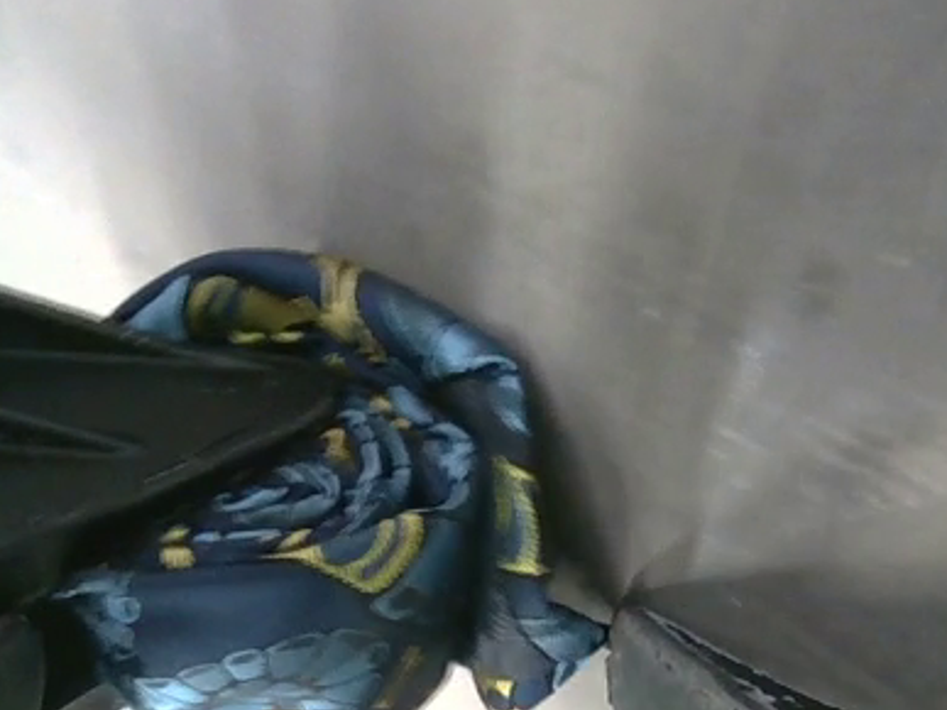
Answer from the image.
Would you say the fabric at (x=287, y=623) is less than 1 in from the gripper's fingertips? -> Yes.
